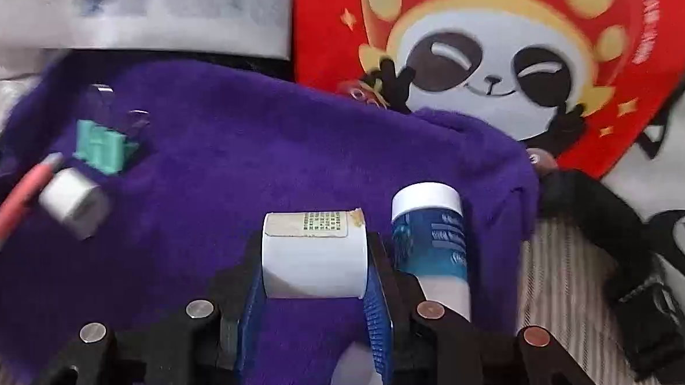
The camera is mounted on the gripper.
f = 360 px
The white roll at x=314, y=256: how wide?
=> about 3.0 cm
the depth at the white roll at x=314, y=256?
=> about 9.8 cm
